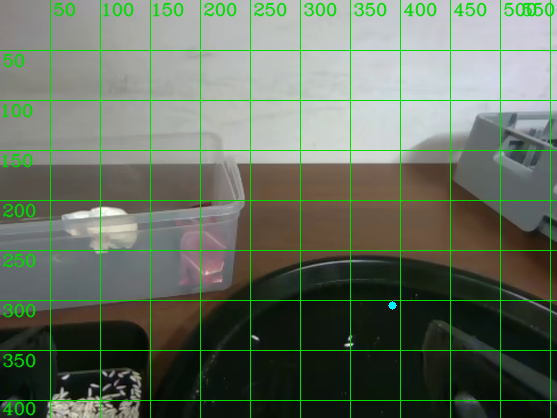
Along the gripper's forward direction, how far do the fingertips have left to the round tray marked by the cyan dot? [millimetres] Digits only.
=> 200
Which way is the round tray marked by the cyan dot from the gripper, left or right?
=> right
